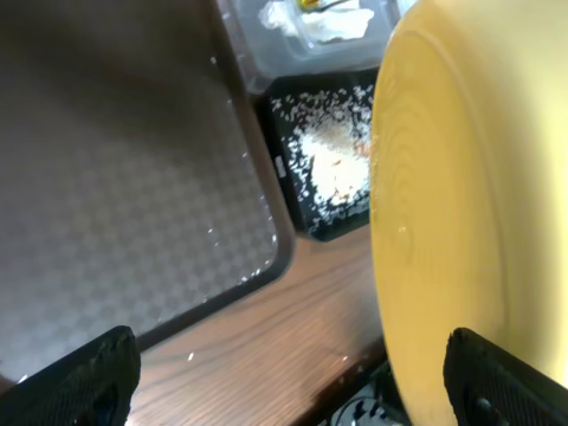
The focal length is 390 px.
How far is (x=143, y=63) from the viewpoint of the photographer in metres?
0.364

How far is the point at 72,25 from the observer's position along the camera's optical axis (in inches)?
13.03

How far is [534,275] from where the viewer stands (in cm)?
9.1

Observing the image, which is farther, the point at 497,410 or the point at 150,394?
the point at 150,394

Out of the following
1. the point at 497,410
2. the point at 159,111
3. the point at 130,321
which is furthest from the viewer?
the point at 159,111

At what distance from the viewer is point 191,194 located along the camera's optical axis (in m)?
0.378

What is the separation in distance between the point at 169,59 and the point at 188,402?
1.085 ft

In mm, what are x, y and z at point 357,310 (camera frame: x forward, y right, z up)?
(495, 95, -126)

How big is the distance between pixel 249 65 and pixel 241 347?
0.994 feet

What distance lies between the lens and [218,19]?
41.0cm

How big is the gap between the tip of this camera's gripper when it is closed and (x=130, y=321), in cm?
27.9

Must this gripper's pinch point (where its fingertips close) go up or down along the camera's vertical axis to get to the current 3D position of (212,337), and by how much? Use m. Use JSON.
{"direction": "down", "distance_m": 0.089}

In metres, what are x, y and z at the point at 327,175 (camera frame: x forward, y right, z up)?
(0.485, 0.054, 0.047)

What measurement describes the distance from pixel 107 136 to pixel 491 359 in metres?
0.342

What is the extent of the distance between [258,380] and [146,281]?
0.529ft

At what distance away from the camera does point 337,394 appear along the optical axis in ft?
1.502

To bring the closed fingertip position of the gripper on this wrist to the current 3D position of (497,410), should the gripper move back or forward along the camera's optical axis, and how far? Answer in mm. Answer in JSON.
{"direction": "back", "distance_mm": 22}

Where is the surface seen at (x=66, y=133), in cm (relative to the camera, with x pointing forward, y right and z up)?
(32.0, -18.1, 6.7)

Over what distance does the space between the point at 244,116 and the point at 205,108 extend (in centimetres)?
4.4

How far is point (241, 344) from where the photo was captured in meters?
0.396

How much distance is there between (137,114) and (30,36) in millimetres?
99

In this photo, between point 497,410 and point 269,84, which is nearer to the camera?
point 497,410

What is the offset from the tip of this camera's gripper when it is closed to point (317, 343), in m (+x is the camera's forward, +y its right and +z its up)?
(0.357, 0.040, -0.120)

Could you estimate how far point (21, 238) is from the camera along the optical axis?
29.4 cm

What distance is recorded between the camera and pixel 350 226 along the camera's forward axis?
0.490 metres

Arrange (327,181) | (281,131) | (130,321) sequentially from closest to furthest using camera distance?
(130,321)
(281,131)
(327,181)

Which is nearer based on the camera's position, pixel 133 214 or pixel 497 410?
pixel 497 410
